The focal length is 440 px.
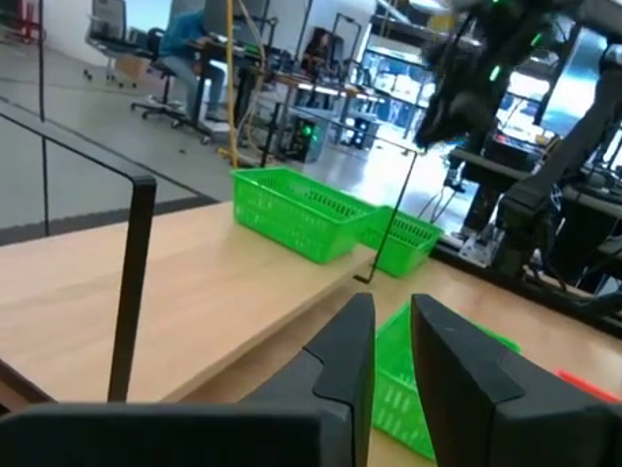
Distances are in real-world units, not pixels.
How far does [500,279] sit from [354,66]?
12.495 feet

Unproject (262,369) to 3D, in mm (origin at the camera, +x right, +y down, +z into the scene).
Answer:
(-40, 113, 370)

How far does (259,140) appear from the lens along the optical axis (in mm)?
4444

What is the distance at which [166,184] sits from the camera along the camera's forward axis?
3.29 metres

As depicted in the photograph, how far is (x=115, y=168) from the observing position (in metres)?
0.18

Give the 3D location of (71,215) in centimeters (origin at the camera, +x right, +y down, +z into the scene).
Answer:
(-127.7, -9.4, 246.9)

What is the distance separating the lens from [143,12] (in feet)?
15.11

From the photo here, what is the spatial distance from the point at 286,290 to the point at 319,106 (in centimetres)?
406.7

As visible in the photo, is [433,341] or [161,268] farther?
[161,268]

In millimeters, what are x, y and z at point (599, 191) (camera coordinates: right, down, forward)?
(699, -103, 1005)

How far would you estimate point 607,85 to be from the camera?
63.1 centimetres

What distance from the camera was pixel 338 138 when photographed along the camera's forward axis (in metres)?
4.25

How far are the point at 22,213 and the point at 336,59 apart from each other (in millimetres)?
2965

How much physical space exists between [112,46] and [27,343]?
505.7 centimetres

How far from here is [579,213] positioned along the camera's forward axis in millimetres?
950

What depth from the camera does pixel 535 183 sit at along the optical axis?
666mm

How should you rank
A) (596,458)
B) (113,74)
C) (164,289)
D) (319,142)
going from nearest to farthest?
(596,458) < (164,289) < (319,142) < (113,74)

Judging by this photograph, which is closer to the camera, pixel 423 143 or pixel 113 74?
pixel 423 143

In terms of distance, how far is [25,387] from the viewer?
0.819 feet

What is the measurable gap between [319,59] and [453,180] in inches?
134.61

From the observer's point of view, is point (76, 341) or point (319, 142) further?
point (319, 142)

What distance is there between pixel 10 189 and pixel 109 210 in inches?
19.79

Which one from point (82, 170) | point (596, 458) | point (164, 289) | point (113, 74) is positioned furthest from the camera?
point (113, 74)
